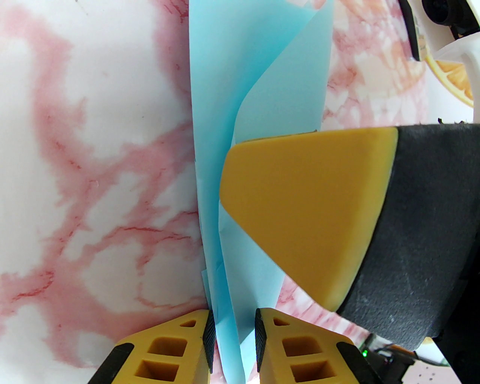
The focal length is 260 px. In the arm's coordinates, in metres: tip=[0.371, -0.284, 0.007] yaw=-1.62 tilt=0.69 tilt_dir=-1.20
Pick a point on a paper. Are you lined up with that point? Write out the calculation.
Paper: pixel (221, 112)
Where the gripper would land if lowered vertically: (219, 310)
Gap right in the picture ≈ -0.004 m
Gap up in the picture ≈ 0.072 m
Picture right, in the arm's axes = (cos(yaw), sin(yaw)) = (cos(-1.62), sin(-1.62)) = (-0.049, -0.999)
Picture up, in the arm's axes = (-sin(yaw), cos(yaw)) = (0.999, -0.049)
Move = gap right × picture right + gap up × picture up = -0.004 × (-0.049, -0.999) + 0.072 × (0.999, -0.049) = (0.072, 0.000) m
New position = tip + move = (0.371, -0.284) + (0.072, 0.000) = (0.443, -0.284) m
Length of the move = √(0.072² + 0.000²) = 0.072 m
Lined up (within 0.02 m)? 0.072 ≥ 0.02, so no
